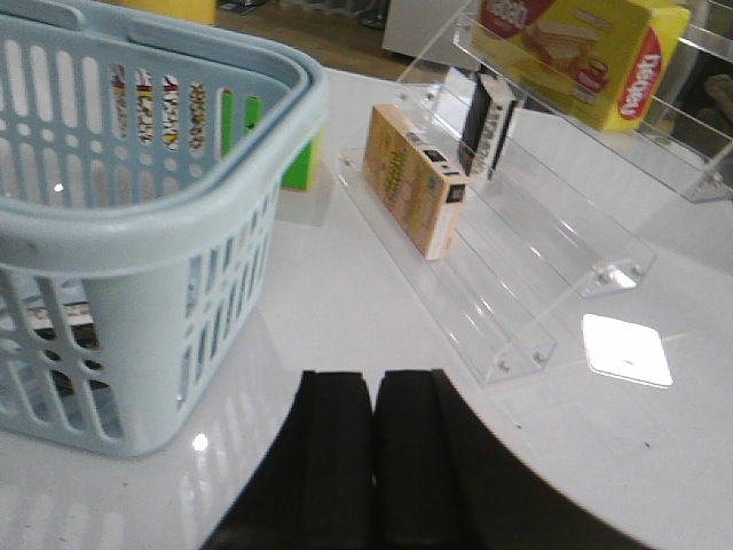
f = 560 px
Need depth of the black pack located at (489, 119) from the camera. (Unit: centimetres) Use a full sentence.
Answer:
The depth of the black pack located at (489, 119) is 45.8 centimetres.
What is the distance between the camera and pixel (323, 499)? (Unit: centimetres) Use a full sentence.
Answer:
The distance between the lens and pixel (323, 499) is 7.7 centimetres.
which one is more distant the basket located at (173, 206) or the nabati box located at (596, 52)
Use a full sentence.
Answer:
Measured from the camera, the farther of the basket located at (173, 206) and the nabati box located at (596, 52) is the nabati box.
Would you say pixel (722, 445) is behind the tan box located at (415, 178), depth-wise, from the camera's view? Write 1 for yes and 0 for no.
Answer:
0
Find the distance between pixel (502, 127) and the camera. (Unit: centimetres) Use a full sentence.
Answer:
By my estimate, pixel (502, 127) is 46.8 centimetres from the camera.
